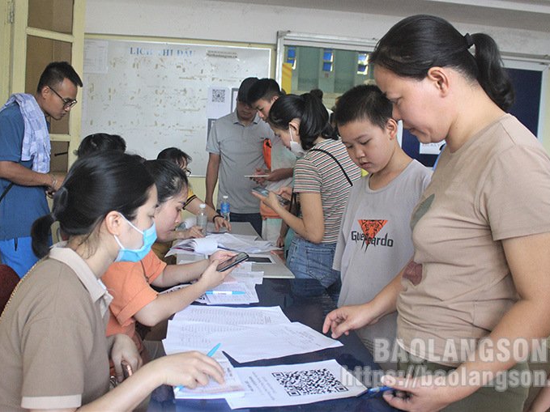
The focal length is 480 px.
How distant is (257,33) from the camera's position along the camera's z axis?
427 centimetres

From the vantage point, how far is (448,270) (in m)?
0.87

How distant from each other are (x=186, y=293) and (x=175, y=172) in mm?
523

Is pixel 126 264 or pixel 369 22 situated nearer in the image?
pixel 126 264

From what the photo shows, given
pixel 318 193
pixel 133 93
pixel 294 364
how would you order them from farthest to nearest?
pixel 133 93 → pixel 318 193 → pixel 294 364

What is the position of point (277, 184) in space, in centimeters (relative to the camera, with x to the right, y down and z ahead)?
(1, -13, 292)

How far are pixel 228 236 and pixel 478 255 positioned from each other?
1809 mm

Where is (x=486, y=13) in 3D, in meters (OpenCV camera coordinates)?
(1.88, -1.71, 4.32)

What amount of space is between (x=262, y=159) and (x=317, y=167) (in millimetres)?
1763

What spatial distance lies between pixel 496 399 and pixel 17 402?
892mm

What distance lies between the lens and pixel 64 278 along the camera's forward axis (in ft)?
3.00

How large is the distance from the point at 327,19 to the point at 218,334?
3812mm

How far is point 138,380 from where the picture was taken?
0.88 m

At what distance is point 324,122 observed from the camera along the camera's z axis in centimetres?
223

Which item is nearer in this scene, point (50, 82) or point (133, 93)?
point (50, 82)

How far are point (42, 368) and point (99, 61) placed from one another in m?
3.79

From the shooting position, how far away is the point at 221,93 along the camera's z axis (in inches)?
170

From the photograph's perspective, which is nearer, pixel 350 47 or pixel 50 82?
pixel 50 82

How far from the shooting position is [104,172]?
1021 millimetres

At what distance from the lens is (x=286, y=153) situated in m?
2.94

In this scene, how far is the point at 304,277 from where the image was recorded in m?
2.00

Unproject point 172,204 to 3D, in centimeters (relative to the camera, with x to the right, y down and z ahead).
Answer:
(-37, -1, 172)

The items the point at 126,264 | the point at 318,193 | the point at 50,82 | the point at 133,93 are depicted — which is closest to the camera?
the point at 126,264
